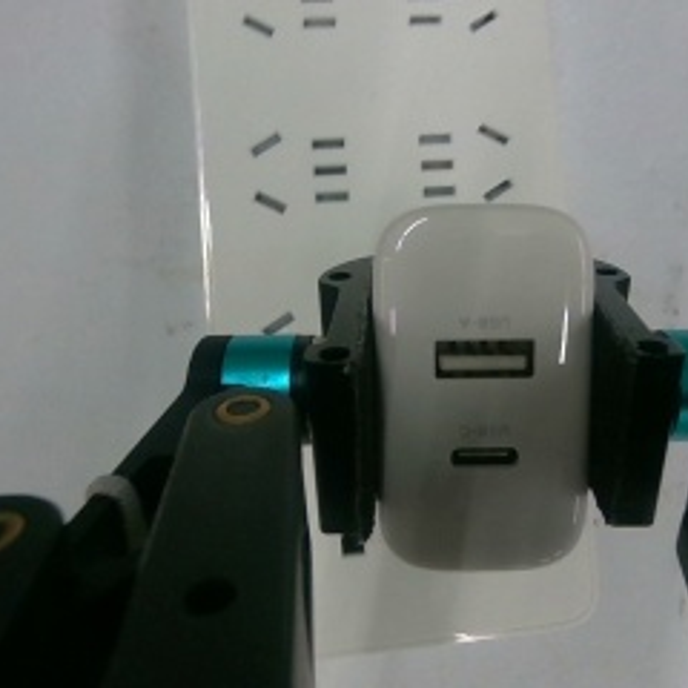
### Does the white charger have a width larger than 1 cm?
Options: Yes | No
Yes

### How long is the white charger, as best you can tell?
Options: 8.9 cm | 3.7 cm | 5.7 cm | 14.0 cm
5.7 cm

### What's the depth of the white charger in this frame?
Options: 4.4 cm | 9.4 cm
9.4 cm

